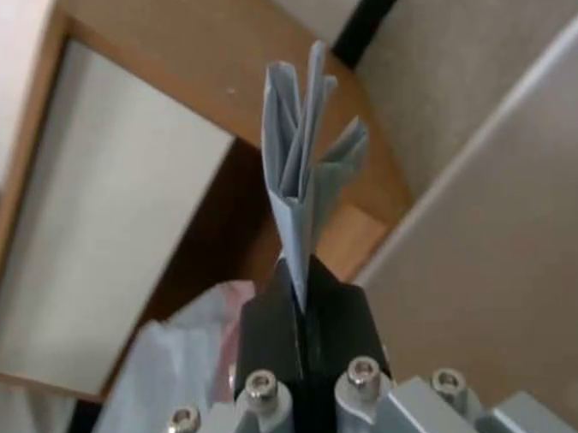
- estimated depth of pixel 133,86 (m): 0.32
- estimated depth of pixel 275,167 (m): 0.11
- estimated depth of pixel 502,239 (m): 0.21
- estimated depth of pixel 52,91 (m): 0.30
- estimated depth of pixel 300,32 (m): 0.61
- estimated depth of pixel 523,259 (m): 0.22
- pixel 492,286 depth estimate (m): 0.22
